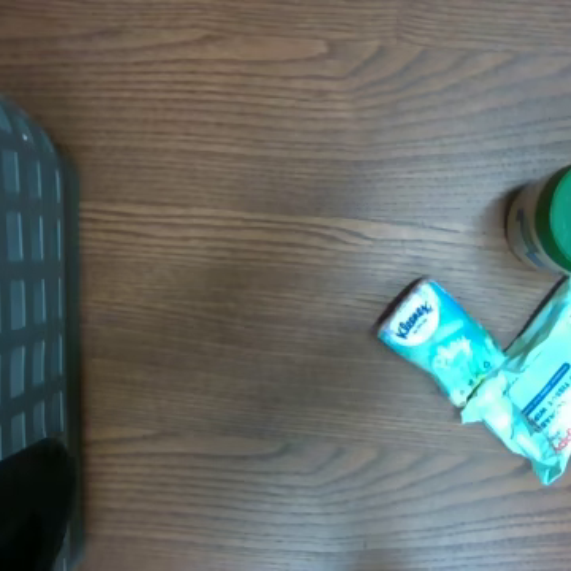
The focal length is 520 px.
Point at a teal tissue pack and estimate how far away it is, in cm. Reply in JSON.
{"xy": [429, 330], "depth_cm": 33.0}
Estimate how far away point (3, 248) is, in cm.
26.2
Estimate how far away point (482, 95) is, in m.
0.354
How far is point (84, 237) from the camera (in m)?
0.368
